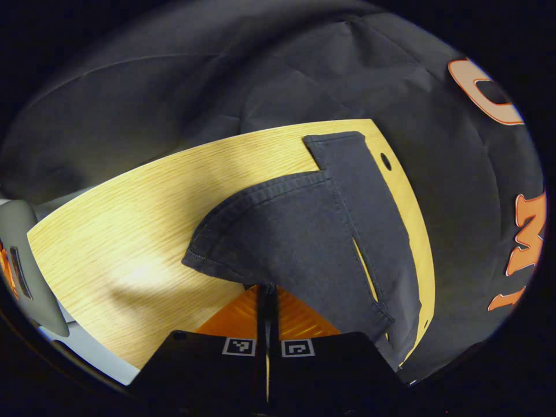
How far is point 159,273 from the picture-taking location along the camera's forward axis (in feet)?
0.374

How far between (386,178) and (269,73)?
54.3cm

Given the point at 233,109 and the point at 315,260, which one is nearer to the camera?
the point at 315,260

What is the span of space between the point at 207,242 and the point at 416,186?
706mm

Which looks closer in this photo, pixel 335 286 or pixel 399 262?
pixel 335 286

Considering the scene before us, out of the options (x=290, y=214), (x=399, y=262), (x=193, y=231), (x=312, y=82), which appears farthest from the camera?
(x=312, y=82)

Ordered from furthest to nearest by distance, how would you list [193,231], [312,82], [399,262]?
[312,82]
[399,262]
[193,231]

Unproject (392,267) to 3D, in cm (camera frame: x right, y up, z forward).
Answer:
(23.2, -13.2, 30.5)

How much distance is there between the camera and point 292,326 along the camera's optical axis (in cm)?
8.1

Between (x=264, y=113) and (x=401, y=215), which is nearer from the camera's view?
(x=401, y=215)

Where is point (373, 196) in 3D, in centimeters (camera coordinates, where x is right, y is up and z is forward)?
(18.6, 2.8, 32.4)

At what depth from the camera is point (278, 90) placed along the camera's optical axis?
1.787ft

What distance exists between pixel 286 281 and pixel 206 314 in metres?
0.088

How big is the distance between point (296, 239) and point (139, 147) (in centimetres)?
73.5

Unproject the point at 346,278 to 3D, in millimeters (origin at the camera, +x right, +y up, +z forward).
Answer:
(94, -106, 221)

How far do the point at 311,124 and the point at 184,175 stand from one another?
0.237 metres

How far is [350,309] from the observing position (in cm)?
20.8

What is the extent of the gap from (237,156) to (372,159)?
13.02 inches

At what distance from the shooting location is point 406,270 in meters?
0.350

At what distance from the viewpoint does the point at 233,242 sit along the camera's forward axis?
0.157 metres

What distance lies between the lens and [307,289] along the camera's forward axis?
18.4 centimetres

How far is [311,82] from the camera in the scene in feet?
1.630

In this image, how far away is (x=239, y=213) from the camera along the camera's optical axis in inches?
6.62
